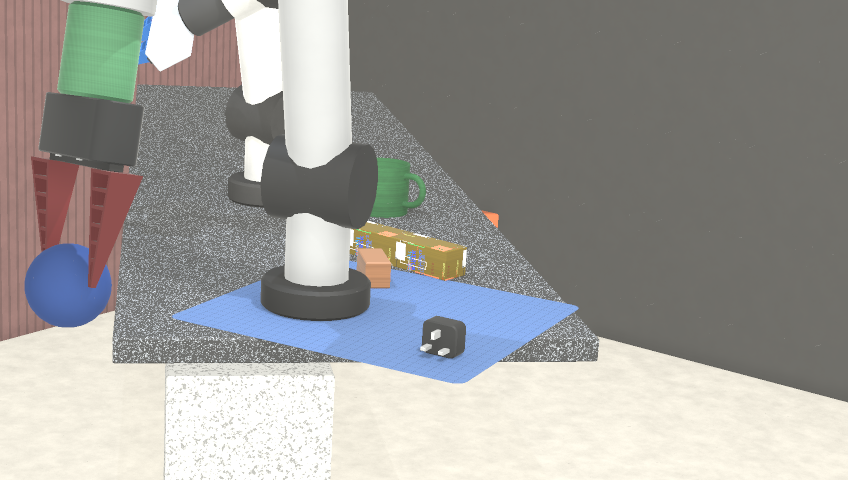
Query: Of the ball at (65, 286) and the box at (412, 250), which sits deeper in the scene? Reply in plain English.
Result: That would be the box.
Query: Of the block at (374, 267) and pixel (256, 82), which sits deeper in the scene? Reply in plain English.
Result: That would be pixel (256, 82).
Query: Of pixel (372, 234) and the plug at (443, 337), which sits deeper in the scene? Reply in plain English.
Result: That would be pixel (372, 234).
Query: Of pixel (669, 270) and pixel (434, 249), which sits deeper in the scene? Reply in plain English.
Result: That would be pixel (669, 270).
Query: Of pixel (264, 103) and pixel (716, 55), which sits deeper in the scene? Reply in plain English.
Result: That would be pixel (716, 55).
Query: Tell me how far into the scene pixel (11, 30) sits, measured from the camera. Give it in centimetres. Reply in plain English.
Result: Pixel (11, 30) sits about 411 cm away.
